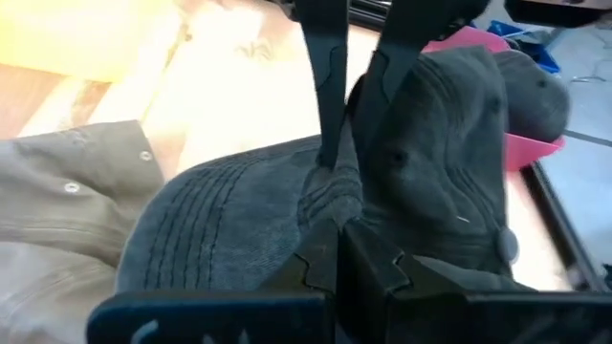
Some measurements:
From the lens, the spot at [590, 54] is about 310.4 centimetres away.
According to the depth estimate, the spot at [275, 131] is 36.3 centimetres from the camera.
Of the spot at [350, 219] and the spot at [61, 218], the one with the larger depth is the spot at [61, 218].
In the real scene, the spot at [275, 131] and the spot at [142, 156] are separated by 14.9 centimetres, point to point.
